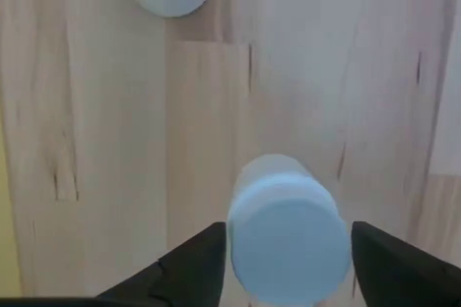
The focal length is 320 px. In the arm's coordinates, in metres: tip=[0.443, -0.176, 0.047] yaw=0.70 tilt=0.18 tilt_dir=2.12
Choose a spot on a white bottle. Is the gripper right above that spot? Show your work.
White bottle: at (290, 240)
Going straight down, the gripper lands at: (291, 234)
Offset right in the image ≈ -0.002 m
Offset up in the image ≈ 0.003 m
Image right, in the arm's axes = (cos(yaw), sin(yaw)) = (cos(0.70), sin(0.70)) = (0.765, 0.644)
Image up, in the arm's axes = (-sin(yaw), cos(yaw)) = (-0.644, 0.765)
Move = offset right × image right + offset up × image up = -0.002 × (0.765, 0.644) + 0.003 × (-0.644, 0.765) = (-0.003, 0.001) m
New position = tip + move = (0.443, -0.176) + (-0.003, 0.001) = (0.440, -0.175) m
Length of the move = √((-0.003)² + 0.001²) = 0.003 m
Lined up (within 0.02 m)? 0.003 < 0.02, so yes
